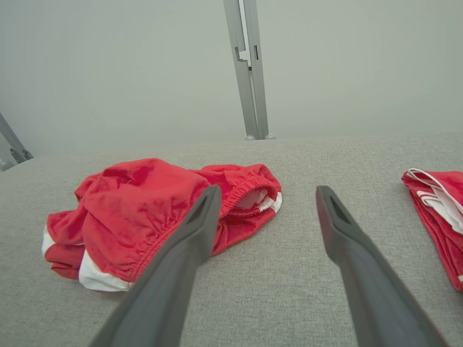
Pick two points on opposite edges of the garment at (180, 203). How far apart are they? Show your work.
True size ≈ 23.9 cm
Edges: (45, 258), (267, 168)
Size in pixels = sqrt((267 - 45)^2 + (258 - 168)^2) = 240 px
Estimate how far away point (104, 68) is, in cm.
73.3
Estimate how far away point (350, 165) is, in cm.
35.7
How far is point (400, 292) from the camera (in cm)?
6.1
